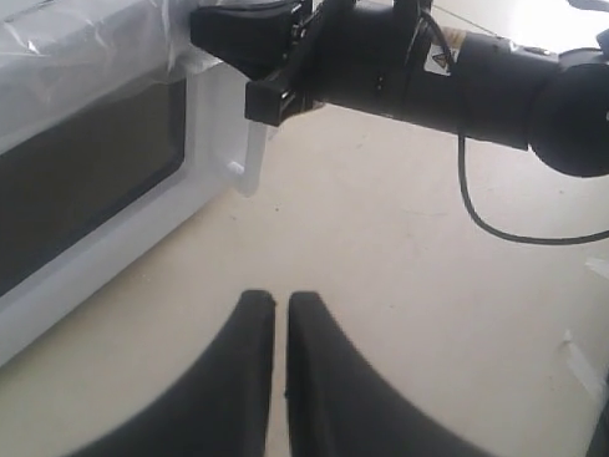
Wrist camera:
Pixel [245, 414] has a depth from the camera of 7.3 cm.
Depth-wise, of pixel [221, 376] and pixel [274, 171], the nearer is pixel [221, 376].
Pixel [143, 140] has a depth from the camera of 40.5 cm.
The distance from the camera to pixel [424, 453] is 6.1 cm.
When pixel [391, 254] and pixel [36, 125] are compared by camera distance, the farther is pixel [391, 254].
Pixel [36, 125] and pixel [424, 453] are 29.2 cm apart.
